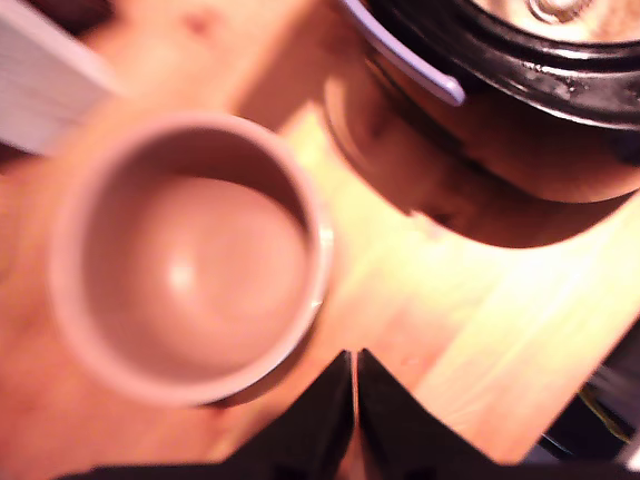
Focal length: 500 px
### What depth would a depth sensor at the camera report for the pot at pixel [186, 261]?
approximately 0.416 meters

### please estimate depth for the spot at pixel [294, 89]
approximately 0.430 meters

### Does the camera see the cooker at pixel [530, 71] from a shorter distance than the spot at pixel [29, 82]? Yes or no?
yes

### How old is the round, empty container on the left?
I can't tell how old it is just from looking at it.

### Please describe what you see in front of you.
I see a wooden surface under warm, bright light, with an empty round, pinkish container on the left. At the upper right is a rounded metallic appliance or pot with a black rim and a lid. A pale object sits at the upper left, and my dark gripper fingers show at the bottom.

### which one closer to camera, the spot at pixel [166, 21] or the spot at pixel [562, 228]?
the spot at pixel [562, 228]

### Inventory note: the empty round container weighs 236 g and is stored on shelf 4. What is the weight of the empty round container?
The empty round container weighs 236 g.

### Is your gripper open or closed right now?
My gripper looks closed, with its dark fingertips together at the bottom of the view.

